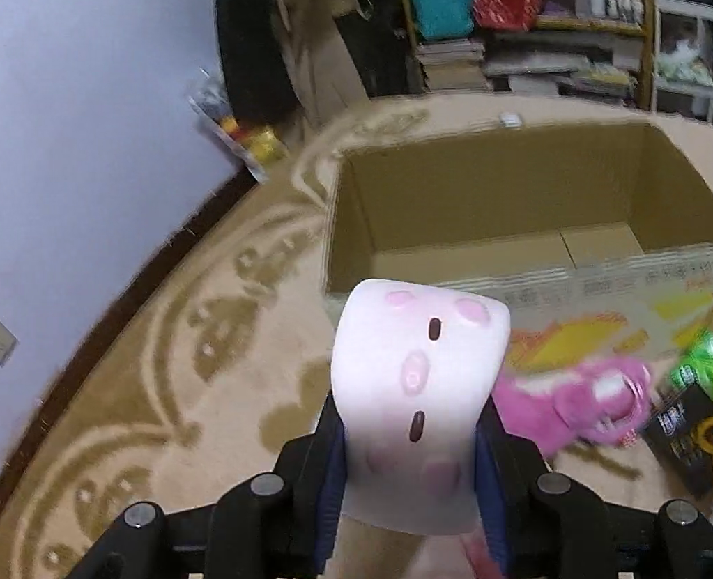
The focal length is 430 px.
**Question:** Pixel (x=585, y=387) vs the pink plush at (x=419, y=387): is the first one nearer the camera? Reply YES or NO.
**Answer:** NO

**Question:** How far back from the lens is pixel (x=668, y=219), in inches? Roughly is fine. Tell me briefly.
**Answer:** Looking through the camera, pixel (x=668, y=219) is about 10 in away.

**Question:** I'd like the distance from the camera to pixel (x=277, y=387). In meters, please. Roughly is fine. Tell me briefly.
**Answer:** Looking through the camera, pixel (x=277, y=387) is about 0.32 m away.

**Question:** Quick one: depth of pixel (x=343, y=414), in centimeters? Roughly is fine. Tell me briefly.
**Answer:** In this image, the depth of pixel (x=343, y=414) is roughly 11 cm.

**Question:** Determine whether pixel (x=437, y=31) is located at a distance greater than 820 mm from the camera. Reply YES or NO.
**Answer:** YES

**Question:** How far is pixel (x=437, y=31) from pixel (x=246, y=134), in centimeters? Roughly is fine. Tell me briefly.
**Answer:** From pixel (x=437, y=31) to pixel (x=246, y=134) it is 63 cm.

